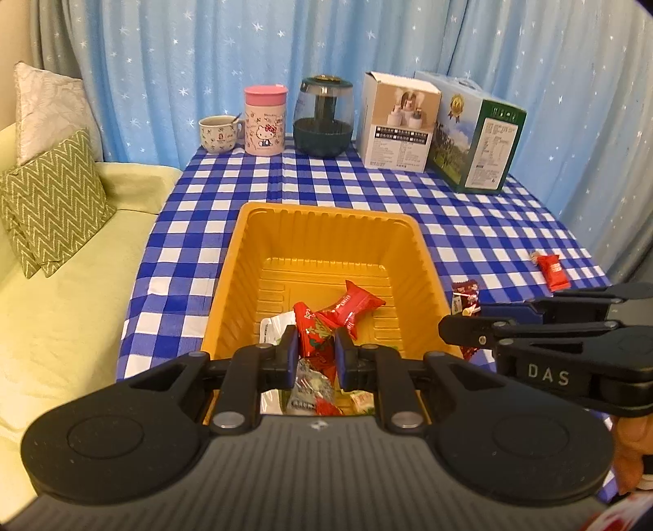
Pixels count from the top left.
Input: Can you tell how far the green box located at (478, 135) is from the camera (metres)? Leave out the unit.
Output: 0.478
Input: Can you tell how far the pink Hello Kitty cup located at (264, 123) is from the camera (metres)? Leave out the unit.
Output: 0.566
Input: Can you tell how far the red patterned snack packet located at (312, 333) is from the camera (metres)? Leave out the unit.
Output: 0.146
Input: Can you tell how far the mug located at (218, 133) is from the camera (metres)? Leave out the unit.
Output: 0.568
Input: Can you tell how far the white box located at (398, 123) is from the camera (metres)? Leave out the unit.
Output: 0.543
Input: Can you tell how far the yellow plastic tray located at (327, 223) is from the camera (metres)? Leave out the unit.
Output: 0.366
